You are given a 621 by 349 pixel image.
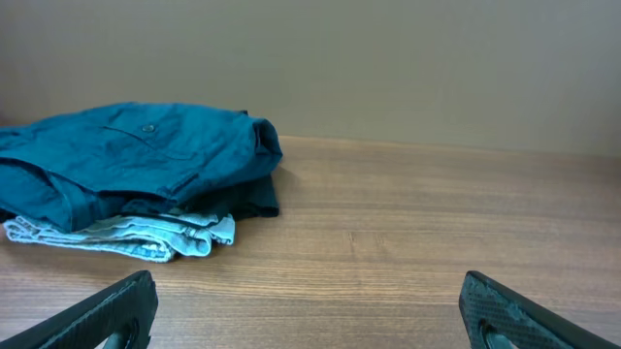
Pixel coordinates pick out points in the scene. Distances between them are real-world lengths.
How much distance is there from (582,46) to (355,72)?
393 millimetres

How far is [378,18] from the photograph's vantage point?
50.2cm

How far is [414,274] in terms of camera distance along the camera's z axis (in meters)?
0.331

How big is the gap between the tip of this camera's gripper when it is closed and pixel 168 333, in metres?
0.216

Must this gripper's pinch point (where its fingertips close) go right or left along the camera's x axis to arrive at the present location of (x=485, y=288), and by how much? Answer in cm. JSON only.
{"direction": "right", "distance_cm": 4.7}

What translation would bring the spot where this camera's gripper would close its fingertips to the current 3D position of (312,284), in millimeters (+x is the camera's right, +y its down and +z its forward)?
(3, 73, 213)

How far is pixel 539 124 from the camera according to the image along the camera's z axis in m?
0.617

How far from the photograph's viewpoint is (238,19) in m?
0.496

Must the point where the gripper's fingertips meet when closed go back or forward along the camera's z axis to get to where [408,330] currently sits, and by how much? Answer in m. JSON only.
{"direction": "forward", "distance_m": 0.179}

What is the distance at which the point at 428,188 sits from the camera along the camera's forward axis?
1.596ft

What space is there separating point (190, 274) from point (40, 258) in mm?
151

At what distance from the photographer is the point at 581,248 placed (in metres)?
0.389

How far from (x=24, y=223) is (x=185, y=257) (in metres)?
0.159

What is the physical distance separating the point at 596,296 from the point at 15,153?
0.594 meters

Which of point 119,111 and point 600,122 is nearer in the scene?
point 119,111

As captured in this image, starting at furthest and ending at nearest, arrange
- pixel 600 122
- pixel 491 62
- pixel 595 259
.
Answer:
1. pixel 600 122
2. pixel 491 62
3. pixel 595 259

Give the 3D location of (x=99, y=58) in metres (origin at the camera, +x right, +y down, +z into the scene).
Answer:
(-0.355, -0.195, 0.522)

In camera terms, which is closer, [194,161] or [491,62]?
[194,161]

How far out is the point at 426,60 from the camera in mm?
542

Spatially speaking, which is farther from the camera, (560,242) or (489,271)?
(560,242)

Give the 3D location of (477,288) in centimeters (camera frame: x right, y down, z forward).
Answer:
(4.6, 3.1, 8.6)

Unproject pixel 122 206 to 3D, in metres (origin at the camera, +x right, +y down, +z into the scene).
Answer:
(-0.178, 0.029, 0.295)

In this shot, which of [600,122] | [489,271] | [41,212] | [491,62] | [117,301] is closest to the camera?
[117,301]

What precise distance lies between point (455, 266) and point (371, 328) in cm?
13.4

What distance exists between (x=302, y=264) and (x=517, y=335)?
0.271 meters

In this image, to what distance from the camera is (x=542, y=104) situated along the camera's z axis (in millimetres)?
594

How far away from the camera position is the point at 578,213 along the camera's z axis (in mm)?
460
